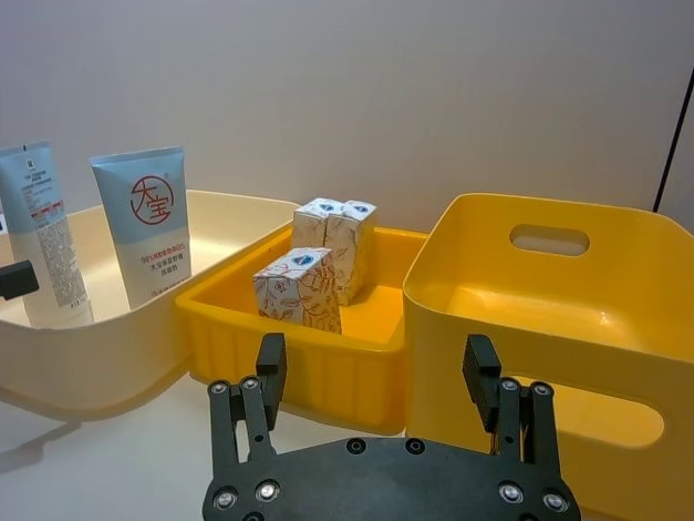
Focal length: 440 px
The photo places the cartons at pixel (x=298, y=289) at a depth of 29.8 centimeters.
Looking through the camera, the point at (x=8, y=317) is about 42.5 centimeters away.
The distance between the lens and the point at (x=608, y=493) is 23.6 centimeters.
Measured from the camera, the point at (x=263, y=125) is 55.5 centimeters away.
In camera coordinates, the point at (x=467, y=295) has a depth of 50.3 centimeters.
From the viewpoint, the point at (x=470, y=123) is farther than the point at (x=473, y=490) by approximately 35.9 centimeters.
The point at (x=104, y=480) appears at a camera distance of 26.8 centimeters.
